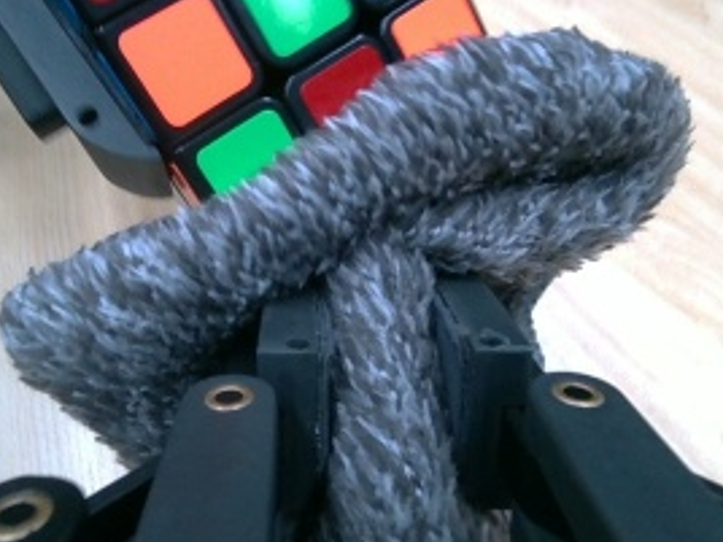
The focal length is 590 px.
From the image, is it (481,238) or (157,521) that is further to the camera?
(481,238)

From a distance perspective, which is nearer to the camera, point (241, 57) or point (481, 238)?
point (481, 238)

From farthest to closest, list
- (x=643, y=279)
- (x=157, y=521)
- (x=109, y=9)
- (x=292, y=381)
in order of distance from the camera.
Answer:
(x=643, y=279) → (x=109, y=9) → (x=292, y=381) → (x=157, y=521)

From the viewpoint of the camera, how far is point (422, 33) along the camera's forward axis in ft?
0.472

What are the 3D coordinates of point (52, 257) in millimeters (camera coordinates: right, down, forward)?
(-120, -5, 218)

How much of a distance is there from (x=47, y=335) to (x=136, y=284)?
0.013 metres

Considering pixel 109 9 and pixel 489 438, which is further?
pixel 109 9

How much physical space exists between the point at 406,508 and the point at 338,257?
0.114 ft

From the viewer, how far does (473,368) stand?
0.240ft

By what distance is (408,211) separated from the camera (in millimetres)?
87

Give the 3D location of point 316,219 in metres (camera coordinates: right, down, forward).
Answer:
(-0.006, -0.007, 0.082)

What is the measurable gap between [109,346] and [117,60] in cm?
7.5

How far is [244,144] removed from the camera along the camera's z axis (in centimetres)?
13.4

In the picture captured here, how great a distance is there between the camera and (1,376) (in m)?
0.186

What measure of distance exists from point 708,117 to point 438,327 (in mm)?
274

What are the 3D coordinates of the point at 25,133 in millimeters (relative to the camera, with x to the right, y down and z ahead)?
(-158, -65, 262)

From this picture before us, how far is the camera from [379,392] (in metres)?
0.076

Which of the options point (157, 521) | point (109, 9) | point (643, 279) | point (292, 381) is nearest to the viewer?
point (157, 521)

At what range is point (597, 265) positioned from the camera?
0.229m

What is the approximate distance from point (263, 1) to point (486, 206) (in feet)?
0.256

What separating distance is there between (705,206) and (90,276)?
0.831ft

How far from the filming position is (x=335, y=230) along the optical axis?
0.273 ft

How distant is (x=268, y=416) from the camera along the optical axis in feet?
0.211
